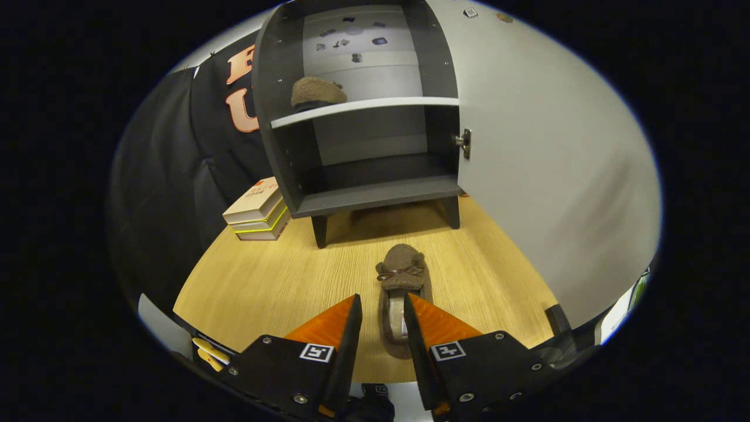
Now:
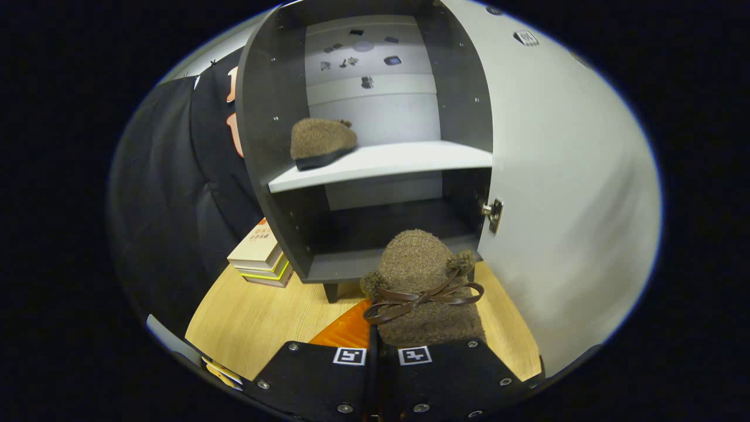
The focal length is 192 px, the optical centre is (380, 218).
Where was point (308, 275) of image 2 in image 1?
[298, 209]
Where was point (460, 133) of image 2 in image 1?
[437, 92]
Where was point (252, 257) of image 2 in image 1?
[247, 208]
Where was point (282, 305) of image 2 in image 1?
[272, 256]
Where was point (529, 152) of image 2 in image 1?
[484, 87]
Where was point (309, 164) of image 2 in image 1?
[306, 107]
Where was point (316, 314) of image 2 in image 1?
[305, 260]
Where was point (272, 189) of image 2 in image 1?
[273, 125]
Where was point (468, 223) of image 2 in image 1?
[450, 167]
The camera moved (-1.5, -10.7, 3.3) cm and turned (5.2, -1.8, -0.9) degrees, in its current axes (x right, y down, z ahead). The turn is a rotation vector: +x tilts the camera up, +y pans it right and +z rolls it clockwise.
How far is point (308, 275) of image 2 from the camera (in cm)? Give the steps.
Match in image 1: (298, 209)
Lens distortion: too large to triangulate
Estimated depth ≈ 31.7 cm
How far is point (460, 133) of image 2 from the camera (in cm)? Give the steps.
Match in image 1: (437, 92)
Lens distortion: too large to triangulate
Estimated depth ≈ 34.9 cm
